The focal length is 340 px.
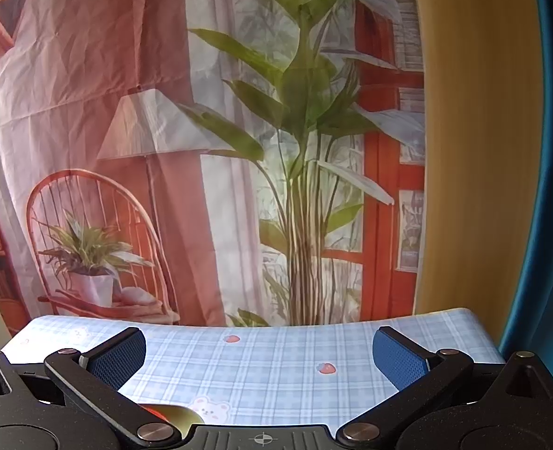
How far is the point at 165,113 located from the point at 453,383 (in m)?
0.615

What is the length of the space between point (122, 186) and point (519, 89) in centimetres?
78.1

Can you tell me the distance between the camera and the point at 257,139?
1.916 ft

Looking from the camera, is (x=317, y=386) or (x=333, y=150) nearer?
(x=317, y=386)

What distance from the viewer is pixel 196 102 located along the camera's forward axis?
572 millimetres

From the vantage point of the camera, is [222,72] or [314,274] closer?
[222,72]

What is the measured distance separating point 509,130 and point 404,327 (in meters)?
0.407

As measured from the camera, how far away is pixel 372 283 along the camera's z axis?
0.629 metres

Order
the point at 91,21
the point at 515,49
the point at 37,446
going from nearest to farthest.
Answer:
the point at 37,446
the point at 515,49
the point at 91,21

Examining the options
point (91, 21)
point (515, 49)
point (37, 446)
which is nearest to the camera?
point (37, 446)

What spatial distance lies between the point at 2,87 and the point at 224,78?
1.919 ft

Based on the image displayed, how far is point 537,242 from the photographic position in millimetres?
542

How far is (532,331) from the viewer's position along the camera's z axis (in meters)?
0.546

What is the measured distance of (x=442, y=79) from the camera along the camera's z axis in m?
0.499

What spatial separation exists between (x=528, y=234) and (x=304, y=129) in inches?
19.29

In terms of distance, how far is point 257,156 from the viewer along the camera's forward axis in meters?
0.595

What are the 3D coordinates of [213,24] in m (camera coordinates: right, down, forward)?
(-0.101, -0.342, 0.519)

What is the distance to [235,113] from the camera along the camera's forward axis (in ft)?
1.877

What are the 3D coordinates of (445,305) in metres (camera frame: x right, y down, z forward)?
(0.340, 0.156, 0.630)

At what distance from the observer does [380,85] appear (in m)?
0.518

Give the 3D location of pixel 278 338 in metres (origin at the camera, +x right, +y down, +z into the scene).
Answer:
(0.005, 0.197, 0.590)

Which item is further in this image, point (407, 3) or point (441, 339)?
point (441, 339)

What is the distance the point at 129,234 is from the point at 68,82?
35.4 cm
